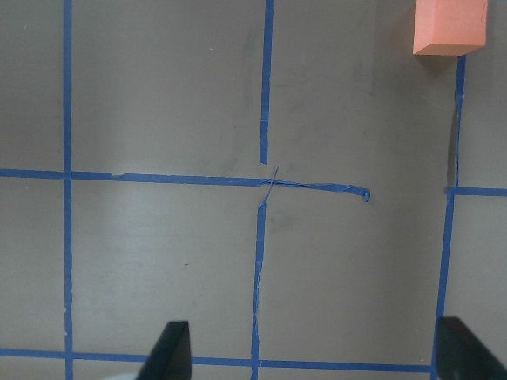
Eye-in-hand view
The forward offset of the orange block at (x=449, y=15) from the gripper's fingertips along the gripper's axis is 11.6 in.
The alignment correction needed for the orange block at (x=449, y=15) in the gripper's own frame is 6.5 in right and 8.1 in up.
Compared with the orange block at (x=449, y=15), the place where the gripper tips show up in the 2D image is lower.
